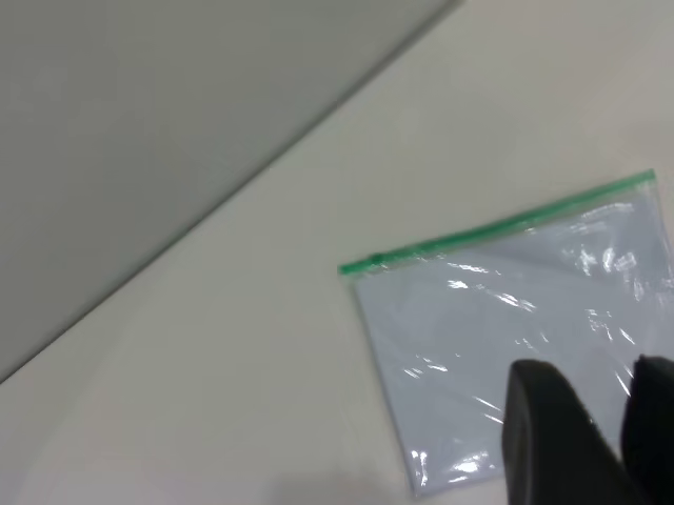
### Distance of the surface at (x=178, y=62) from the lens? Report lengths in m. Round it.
About 0.47 metres.

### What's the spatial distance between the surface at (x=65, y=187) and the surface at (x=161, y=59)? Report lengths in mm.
About 123 millimetres apart.

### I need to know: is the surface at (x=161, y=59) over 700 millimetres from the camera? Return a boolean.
false

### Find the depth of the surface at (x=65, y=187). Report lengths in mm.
Roughly 488 millimetres.

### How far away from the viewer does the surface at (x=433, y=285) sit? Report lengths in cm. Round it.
Its depth is about 65 centimetres.

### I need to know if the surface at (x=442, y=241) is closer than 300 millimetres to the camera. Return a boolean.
false

